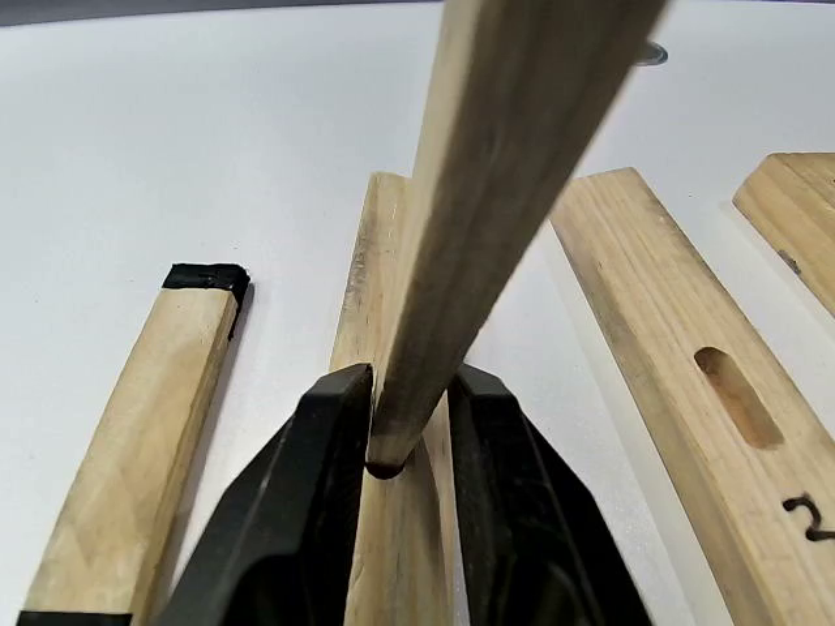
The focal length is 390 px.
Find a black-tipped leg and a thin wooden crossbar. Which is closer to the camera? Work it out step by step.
Black-tipped leg: pixel (137, 436), depth ≈ 12.0 cm
Thin wooden crossbar: pixel (512, 170), depth ≈ 3.8 cm
Compare the depths: 3.8 < 12.0
Answer: thin wooden crossbar
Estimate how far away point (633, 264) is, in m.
0.152
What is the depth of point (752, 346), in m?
0.127
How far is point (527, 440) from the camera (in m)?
0.066
